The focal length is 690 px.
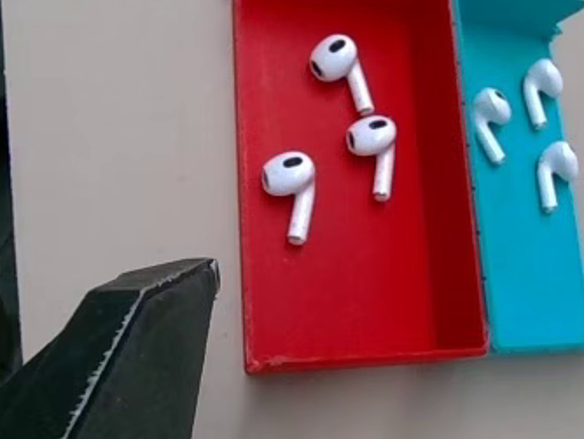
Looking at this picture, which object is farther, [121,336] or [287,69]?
[287,69]

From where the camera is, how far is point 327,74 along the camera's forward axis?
0.246 m

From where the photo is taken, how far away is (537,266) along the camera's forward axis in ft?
0.860

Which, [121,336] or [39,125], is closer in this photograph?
[121,336]

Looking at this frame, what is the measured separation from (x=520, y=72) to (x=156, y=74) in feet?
0.491

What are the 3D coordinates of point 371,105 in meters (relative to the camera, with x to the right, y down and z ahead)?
(0.029, -0.041, 0.250)

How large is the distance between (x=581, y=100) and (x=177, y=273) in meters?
0.260

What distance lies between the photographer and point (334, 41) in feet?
0.807

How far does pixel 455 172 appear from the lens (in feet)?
0.777

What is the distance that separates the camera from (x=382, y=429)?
0.734ft

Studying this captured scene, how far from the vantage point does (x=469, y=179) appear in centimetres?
23.1

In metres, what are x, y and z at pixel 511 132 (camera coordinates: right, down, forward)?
(0.090, -0.036, 0.276)

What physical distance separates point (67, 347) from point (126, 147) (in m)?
0.163

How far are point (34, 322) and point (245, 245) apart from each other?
2.56 inches

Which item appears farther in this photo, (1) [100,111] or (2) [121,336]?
(1) [100,111]

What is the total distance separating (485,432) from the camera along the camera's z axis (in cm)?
23.5

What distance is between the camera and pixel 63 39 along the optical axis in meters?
0.231

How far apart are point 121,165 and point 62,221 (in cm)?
2.5

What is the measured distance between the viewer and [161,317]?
3.16 inches

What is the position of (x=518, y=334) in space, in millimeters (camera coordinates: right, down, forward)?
(85, 43, 248)

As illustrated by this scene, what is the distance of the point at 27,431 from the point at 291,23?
215mm
